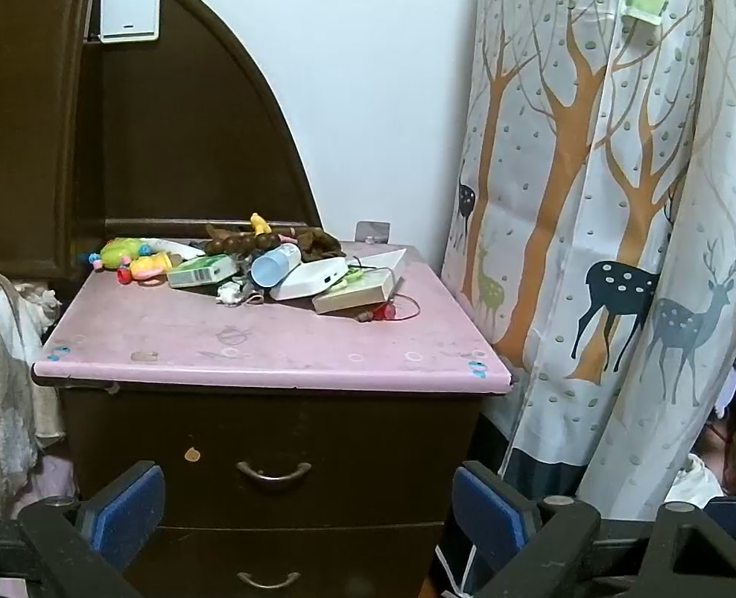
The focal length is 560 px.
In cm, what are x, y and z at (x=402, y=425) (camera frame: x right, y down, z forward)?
(3.7, 13.0, 56.7)

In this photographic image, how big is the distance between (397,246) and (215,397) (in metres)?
0.47

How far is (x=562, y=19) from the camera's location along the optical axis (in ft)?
1.55

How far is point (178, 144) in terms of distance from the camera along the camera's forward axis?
0.75m

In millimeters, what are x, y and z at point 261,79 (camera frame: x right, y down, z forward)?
(-143, -312, 734)

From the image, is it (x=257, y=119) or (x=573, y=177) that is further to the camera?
(x=257, y=119)

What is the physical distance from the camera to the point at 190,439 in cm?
52.7

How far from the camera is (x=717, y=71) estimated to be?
386mm

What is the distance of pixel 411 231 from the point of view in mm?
912

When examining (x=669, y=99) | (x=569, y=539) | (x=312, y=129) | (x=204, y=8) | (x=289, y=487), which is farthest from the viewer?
(x=312, y=129)

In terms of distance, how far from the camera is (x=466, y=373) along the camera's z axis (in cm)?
54.9

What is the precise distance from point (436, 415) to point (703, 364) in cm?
27.8

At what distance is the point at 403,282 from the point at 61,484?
517 millimetres

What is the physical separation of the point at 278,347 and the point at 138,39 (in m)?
0.48

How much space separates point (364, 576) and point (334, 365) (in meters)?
0.34

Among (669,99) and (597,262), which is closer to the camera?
(669,99)

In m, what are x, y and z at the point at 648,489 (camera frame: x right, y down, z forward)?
(0.290, 0.186, 0.491)

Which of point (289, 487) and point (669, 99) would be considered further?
point (289, 487)

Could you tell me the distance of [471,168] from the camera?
66.3cm

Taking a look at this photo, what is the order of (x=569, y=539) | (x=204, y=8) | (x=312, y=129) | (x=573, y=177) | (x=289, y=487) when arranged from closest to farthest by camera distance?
(x=569, y=539) < (x=573, y=177) < (x=289, y=487) < (x=204, y=8) < (x=312, y=129)

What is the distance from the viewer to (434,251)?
0.93 meters

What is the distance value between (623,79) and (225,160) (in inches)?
21.73

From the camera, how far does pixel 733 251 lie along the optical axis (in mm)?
403
